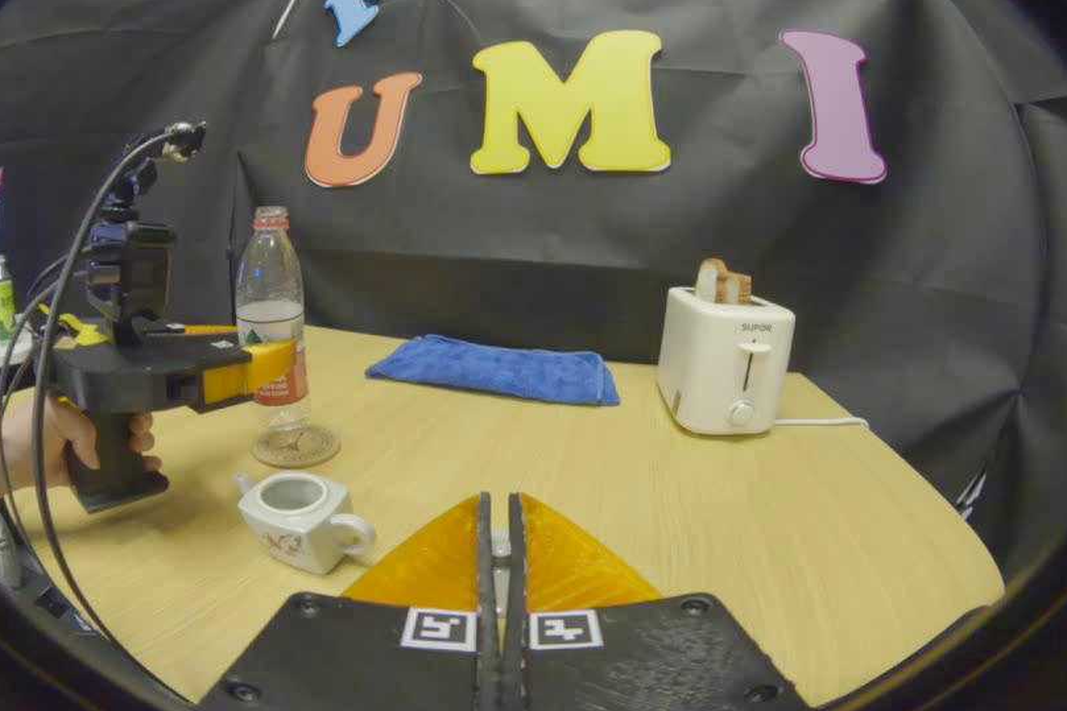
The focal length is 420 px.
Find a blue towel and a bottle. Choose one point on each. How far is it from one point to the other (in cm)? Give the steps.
Blue towel: pixel (550, 376), depth ≈ 58.1 cm
Bottle: pixel (269, 273), depth ≈ 30.8 cm
Difference across the image ≈ 29.5 cm
Depth difference = 58.1 - 30.8 = 27.3 cm
Straight-line distance = sqrt(difference across the image^2 + depth difference^2) = sqrt(29.5^2 + 27.3^2) = 40.2 cm
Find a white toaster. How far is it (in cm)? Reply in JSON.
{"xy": [727, 339], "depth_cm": 38.4}
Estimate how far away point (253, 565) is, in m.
0.193
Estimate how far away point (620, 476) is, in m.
0.348
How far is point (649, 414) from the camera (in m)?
0.485
